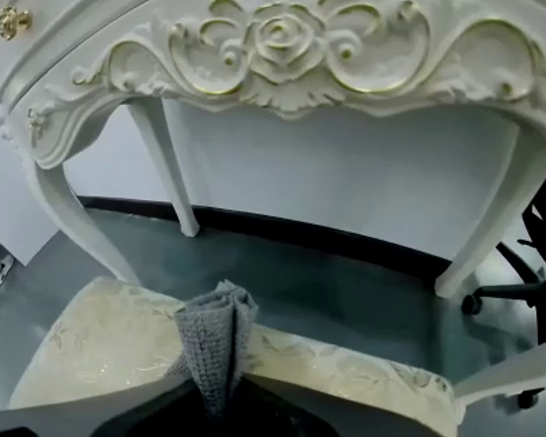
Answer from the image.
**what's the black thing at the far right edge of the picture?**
It's part of an office chair with a wheeled base.

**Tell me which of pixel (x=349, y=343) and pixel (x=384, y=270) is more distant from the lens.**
Pixel (x=384, y=270).

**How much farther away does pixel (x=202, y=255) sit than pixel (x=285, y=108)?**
63.3 cm.

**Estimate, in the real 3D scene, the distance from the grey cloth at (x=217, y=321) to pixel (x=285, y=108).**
12.1 cm.

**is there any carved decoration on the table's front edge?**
Yes, it has a carved rose and scrollwork.

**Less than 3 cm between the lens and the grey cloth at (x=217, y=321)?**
Nope.

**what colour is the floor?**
The floor is a dark grey-green.

